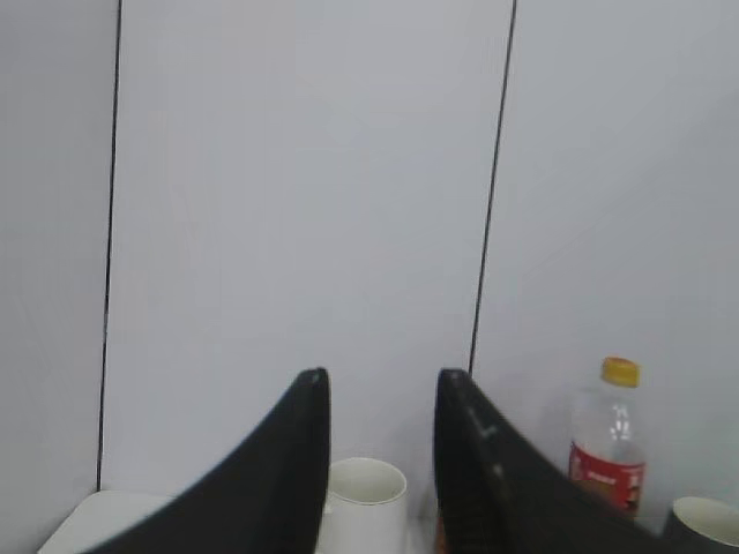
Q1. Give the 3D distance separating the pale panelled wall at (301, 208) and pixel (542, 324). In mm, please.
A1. 286 mm

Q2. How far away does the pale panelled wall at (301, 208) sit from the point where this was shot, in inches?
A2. 23.5 in

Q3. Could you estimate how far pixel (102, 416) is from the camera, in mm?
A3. 624 mm

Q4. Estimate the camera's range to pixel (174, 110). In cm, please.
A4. 58.4 cm

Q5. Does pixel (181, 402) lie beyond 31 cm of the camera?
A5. yep

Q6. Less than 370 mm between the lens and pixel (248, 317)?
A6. nope

